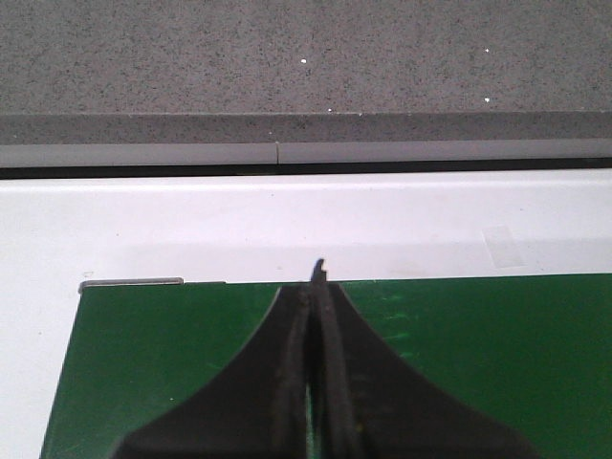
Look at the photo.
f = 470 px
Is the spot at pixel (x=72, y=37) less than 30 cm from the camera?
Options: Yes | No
No
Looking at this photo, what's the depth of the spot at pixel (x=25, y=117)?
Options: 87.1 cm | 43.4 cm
43.4 cm
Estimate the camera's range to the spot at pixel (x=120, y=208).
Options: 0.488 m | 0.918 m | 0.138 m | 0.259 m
0.488 m
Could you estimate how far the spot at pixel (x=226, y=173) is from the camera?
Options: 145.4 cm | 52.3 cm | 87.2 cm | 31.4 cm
52.3 cm
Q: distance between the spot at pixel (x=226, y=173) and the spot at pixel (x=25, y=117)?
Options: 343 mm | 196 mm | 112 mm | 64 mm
196 mm
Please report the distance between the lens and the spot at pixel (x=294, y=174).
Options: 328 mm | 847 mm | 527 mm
527 mm
